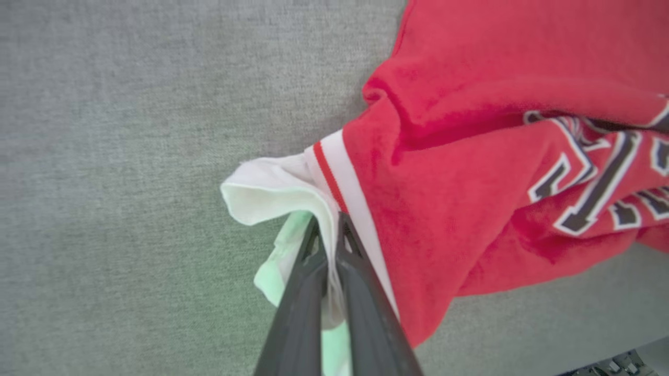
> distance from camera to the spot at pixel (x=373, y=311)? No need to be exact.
roughly 63 mm
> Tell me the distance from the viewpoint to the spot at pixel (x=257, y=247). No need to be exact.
roughly 120 mm
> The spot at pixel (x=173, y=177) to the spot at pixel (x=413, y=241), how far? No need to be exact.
roughly 107 mm
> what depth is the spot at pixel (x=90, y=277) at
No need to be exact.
roughly 110 mm
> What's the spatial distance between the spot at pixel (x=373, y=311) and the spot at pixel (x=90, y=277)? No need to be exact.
roughly 128 mm
